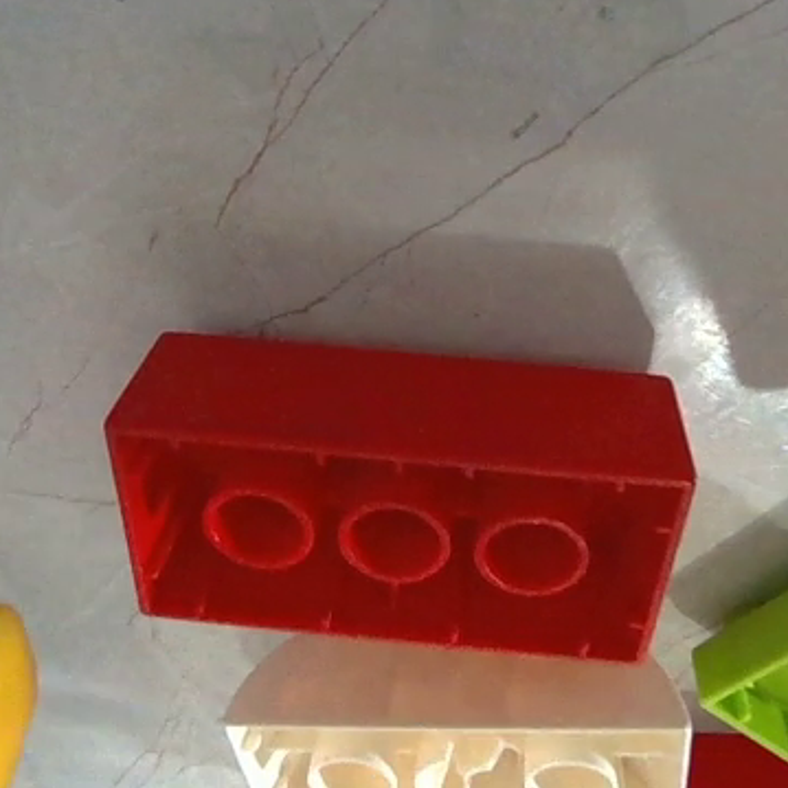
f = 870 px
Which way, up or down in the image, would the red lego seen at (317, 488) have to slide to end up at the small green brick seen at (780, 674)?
down
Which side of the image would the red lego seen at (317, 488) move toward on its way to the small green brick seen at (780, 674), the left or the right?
right
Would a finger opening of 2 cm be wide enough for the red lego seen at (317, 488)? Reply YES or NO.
NO
